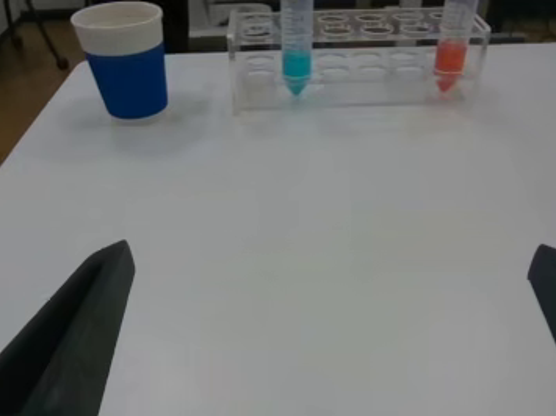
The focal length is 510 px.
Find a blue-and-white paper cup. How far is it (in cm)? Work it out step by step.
Location: (132, 63)
Endpoints: (89, 62), (162, 58)
Size in pixels = √((162 - 89)² + (62 - 58)²) = 73 px
True size ≈ 6.3 cm
Distance from the camera = focal length × true size / size in pixels = 510 × 6.3 / 73 = 44.0 cm
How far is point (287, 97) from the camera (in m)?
0.500
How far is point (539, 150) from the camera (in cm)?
43.4
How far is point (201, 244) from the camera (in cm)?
35.1
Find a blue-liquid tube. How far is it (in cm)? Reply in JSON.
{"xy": [298, 60], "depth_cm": 46.9}
